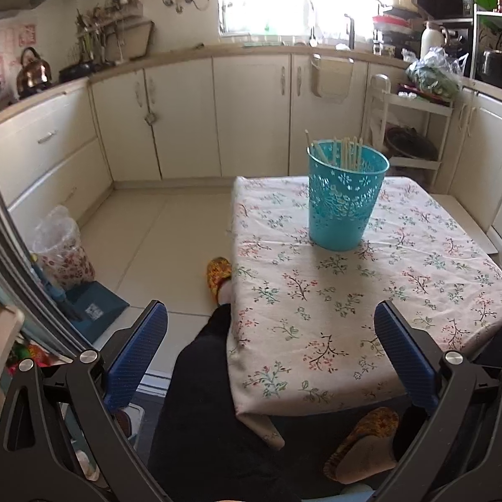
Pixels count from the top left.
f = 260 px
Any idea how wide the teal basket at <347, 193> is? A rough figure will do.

4 inches.

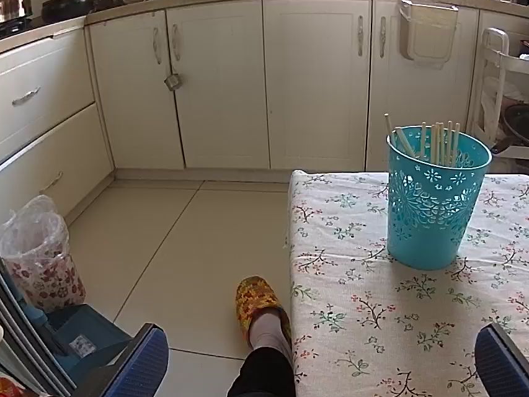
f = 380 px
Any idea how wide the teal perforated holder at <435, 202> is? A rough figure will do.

4 inches.

